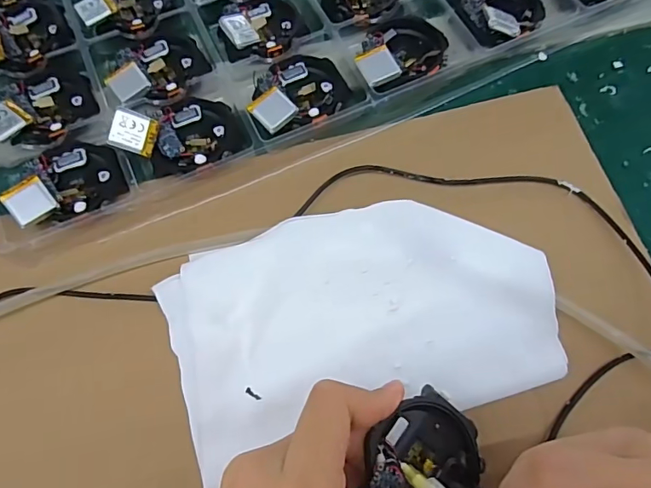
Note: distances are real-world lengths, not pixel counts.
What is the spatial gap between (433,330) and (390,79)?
14.7cm

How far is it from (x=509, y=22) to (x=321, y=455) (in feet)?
0.87

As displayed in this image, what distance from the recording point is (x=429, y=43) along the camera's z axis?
300 mm

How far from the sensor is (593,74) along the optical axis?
299 mm

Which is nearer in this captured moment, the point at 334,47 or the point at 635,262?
the point at 635,262

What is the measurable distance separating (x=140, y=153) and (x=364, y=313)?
5.95 inches

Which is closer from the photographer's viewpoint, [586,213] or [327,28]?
[586,213]

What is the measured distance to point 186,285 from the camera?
0.24 metres

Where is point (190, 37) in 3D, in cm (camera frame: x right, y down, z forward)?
(-8.6, -13.2, 30.7)

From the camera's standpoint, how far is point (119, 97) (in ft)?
0.93

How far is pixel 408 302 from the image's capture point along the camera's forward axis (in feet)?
0.79

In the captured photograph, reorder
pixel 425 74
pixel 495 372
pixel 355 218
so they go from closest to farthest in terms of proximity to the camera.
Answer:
pixel 495 372
pixel 355 218
pixel 425 74

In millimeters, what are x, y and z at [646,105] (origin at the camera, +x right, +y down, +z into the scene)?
(194, -84, 289)

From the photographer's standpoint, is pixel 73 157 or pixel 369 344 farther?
pixel 73 157

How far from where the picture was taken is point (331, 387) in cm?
17.9

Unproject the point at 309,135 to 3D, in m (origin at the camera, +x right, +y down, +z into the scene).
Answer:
(-0.009, -0.063, 0.277)

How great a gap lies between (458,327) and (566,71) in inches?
7.32

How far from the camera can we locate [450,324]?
234 mm

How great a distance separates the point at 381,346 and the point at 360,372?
0.65 inches

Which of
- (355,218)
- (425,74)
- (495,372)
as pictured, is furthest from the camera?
(425,74)

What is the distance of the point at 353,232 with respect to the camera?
25.1 centimetres

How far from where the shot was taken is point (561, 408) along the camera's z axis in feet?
0.74

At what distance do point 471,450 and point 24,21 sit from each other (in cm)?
36.5
